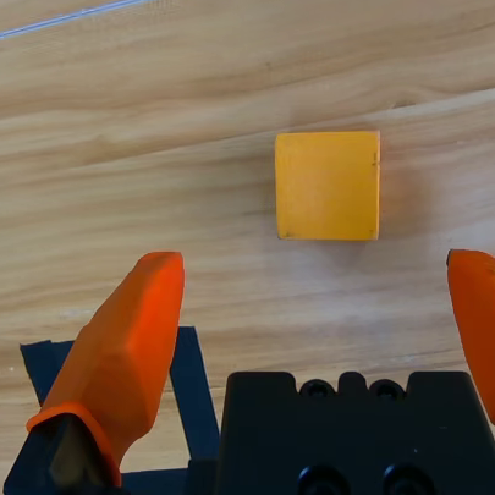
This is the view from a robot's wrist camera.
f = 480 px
the yellow cube, width
Report lengths in centimeters.
4

What's the distance to the yellow cube from the camera position in centimeters?
18

